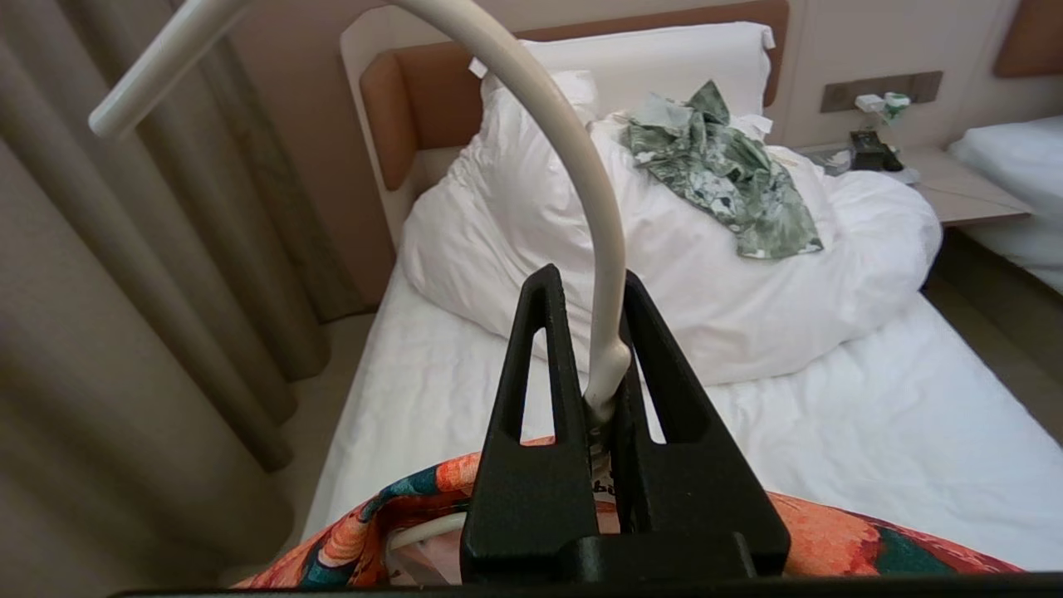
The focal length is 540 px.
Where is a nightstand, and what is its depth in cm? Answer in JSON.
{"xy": [955, 183], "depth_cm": 163.4}
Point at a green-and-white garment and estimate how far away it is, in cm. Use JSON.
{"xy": [722, 166], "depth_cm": 95.2}
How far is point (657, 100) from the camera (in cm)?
108.2
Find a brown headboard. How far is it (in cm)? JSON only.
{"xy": [390, 108], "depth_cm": 145.4}
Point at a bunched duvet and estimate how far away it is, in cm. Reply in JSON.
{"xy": [747, 274], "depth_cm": 95.0}
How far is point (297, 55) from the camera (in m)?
1.639
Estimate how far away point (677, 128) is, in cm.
99.5
